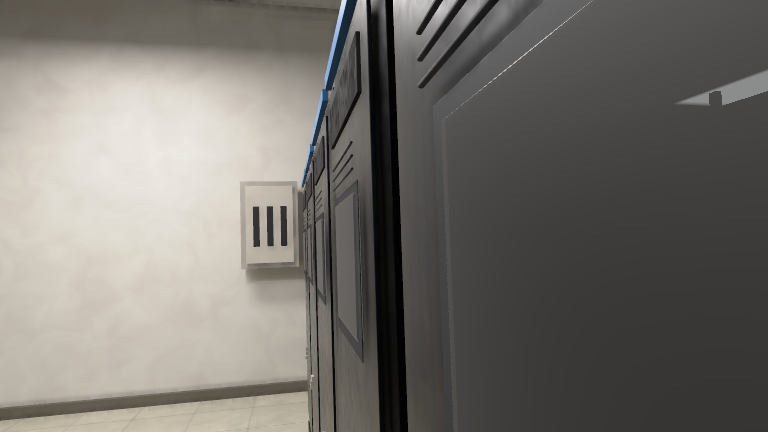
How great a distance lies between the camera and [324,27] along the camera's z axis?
16.525 ft

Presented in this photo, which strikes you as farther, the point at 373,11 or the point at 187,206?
the point at 187,206

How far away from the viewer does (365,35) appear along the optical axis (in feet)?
2.525

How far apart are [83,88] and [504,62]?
5.308 m

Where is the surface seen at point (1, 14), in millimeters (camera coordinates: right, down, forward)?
(-3602, -1898, 4417)

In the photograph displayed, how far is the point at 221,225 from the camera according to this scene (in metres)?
4.696

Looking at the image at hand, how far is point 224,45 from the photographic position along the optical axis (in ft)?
15.791

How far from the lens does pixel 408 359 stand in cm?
53.6

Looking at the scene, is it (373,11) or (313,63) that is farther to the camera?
(313,63)

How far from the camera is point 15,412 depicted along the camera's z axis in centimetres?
417.6

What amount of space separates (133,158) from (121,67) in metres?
0.907

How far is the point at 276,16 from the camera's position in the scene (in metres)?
4.940

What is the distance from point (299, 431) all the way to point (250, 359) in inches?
47.97

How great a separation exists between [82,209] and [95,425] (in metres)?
1.943

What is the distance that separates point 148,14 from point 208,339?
328.6 centimetres

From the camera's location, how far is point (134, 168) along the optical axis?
4.566 metres

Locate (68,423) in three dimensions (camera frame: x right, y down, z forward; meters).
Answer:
(-2.709, 1.781, 4.026)

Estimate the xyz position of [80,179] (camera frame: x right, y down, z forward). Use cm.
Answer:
(-288.9, -34.7, 446.4)

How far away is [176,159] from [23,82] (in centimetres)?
152.7

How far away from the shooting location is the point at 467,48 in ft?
1.134
